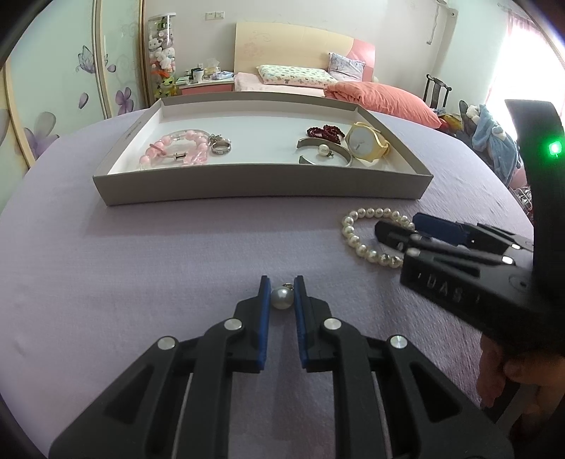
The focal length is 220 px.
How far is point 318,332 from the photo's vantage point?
7.3 cm

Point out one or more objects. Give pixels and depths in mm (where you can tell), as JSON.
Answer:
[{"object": "single pearl pendant", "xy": [281, 298], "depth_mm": 117}, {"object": "shallow grey cardboard tray", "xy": [261, 190], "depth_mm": 171}, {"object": "lilac bedspread", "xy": [141, 265], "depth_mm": 126}, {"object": "pink bead bracelet", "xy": [176, 150]}]

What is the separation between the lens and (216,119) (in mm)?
269

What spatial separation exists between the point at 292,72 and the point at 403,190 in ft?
5.95

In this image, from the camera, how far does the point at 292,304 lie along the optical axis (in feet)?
0.41

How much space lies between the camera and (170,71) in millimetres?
1345

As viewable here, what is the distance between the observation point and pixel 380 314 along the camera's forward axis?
124 millimetres

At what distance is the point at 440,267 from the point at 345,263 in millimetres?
77

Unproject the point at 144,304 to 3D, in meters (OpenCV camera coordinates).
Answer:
(-0.085, 0.046, 0.110)

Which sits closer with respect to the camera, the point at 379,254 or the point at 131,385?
the point at 131,385

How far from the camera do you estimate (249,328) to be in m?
0.08

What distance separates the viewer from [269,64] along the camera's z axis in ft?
5.27

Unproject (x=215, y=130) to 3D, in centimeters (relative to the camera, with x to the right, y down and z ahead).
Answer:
(-8.4, -12.7, 24.7)

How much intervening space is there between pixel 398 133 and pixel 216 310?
1.388ft

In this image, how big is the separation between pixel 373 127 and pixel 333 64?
6.695ft

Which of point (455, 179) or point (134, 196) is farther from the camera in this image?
point (455, 179)

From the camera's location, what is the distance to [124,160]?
0.18 m
